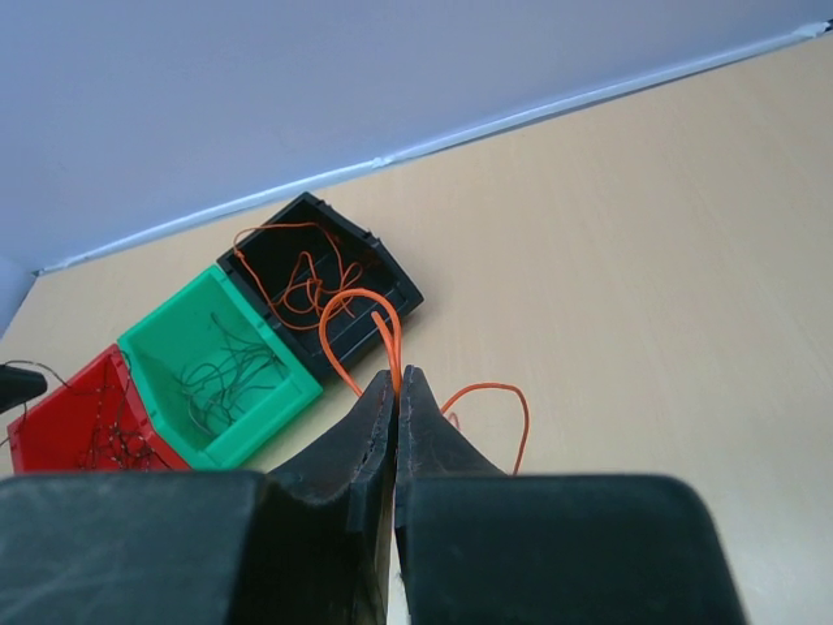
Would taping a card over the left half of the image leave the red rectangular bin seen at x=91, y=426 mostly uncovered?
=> no
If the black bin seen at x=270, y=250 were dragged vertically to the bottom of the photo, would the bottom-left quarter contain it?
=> yes
